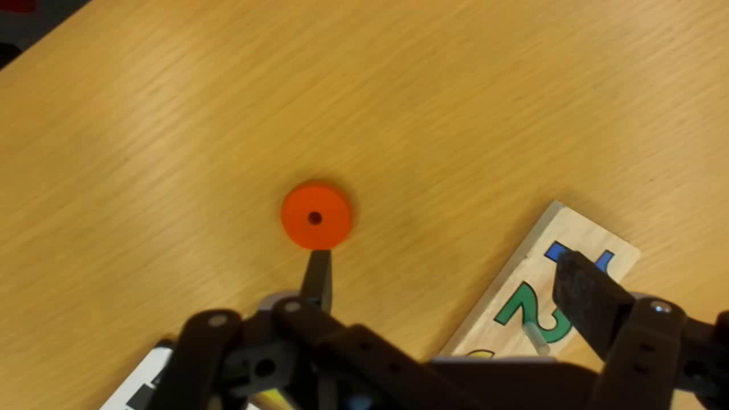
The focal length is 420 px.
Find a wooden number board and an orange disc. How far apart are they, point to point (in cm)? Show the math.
Wooden number board: pixel (515, 305), depth ≈ 22.9 cm
Orange disc: pixel (315, 211), depth ≈ 21.5 cm
Offset in the image plane ≈ 12.0 cm
Depth offset = 22.9 - 21.5 = 1.4 cm
Straight-line distance = sqrt(offset in the image plane^2 + depth offset^2) = sqrt(12.0^2 + 1.4^2) = 12.1 cm
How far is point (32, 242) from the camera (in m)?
0.231
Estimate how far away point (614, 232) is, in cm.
22.9
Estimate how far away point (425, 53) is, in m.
0.199
